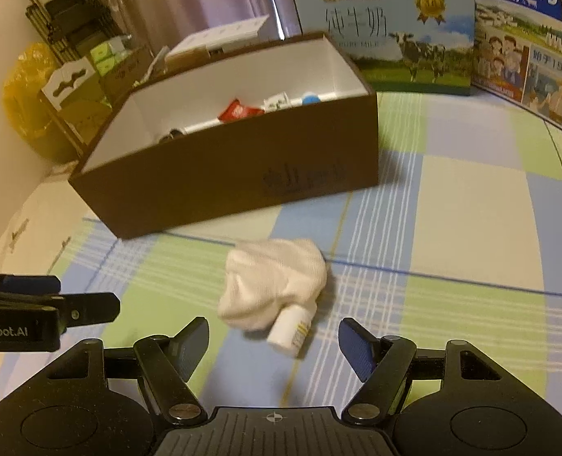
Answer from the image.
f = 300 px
Taking 28 cm as the threshold, is the spot at 201,81 beyond it from the camera?
A) Yes B) No
A
Compare the depth of the spot at 22,201 and the spot at 486,220; which is closer to the camera?
A) the spot at 22,201 B) the spot at 486,220
B
So how far is the spot at 474,344 from the spot at 79,93?
A) 278.0 cm B) 501.7 cm C) 85.3 cm D) 154.0 cm
D
Need depth of the spot at 70,314 from the camera.
A) 51.7 cm B) 13.0 cm C) 6.6 cm D) 26.0 cm
B
Is the spot at 79,93 set back farther from the camera than the spot at 161,2?
A) No B) Yes
A
